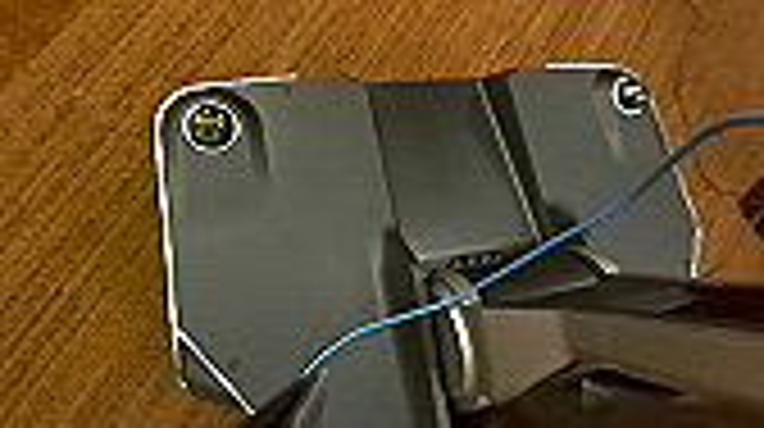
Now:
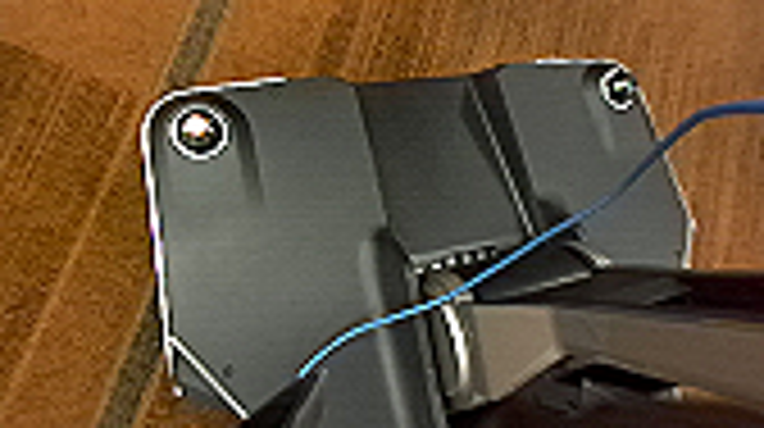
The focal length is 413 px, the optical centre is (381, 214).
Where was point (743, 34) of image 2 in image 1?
out of view
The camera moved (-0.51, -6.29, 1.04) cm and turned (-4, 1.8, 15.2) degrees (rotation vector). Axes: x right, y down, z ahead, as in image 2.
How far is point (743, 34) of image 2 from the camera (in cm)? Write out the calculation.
Same point in image 1: out of view, so can't triangulate
Depth by eye: about 103.4 cm
